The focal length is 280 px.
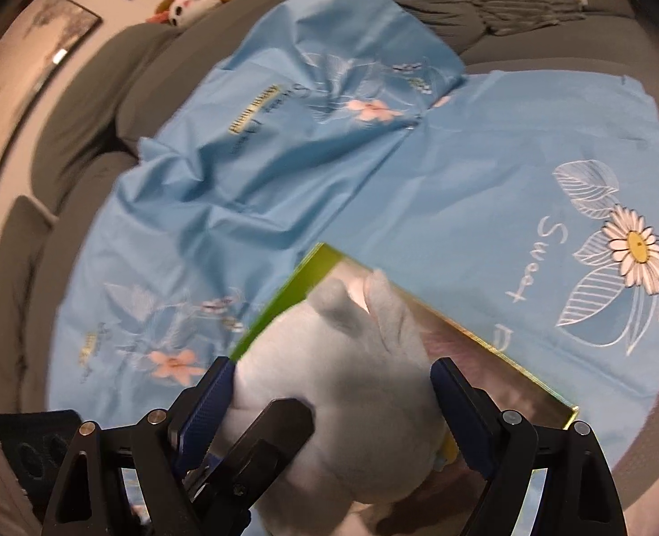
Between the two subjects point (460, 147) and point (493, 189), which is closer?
point (493, 189)

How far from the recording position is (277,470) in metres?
0.076

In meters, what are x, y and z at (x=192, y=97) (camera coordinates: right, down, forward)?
(-0.284, -0.359, 0.445)

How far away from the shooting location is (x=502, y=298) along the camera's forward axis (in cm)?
19.5

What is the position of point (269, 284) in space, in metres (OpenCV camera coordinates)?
(-0.104, 0.029, 0.470)

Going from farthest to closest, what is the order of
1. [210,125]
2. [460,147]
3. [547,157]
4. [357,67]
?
[357,67] → [210,125] → [460,147] → [547,157]

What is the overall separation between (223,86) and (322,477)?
54.8 centimetres

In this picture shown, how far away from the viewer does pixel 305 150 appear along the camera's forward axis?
40.0 cm

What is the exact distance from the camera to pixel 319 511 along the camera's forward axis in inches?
3.06

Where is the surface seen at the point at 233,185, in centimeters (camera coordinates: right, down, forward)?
(-15.3, -13.4, 41.4)

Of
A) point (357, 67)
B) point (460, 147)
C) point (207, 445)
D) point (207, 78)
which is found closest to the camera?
point (207, 445)

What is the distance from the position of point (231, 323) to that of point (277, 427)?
0.387 metres

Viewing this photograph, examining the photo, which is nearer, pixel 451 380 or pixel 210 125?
pixel 451 380

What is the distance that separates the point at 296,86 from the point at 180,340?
0.443 m

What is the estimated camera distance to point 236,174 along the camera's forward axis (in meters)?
0.404

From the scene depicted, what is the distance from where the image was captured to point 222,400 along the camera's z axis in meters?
0.090

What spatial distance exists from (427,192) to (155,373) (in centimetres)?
51.1

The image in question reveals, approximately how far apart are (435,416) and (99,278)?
0.504 metres

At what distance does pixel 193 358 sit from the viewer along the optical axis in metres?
0.402

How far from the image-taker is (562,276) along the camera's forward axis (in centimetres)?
16.2

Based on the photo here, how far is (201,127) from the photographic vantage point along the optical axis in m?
0.368

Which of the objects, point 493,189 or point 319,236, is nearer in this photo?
point 493,189
